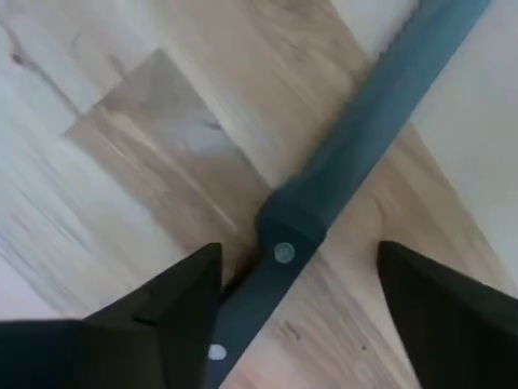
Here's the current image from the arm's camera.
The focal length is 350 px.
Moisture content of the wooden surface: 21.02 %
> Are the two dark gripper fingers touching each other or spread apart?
Spread apart
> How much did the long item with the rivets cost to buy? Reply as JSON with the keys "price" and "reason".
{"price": null, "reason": "The photo can't show what it cost."}
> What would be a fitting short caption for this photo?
Gripper over a knife on a wooden surface
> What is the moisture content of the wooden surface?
21.02 %
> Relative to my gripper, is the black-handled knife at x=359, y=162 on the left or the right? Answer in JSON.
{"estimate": "right"}
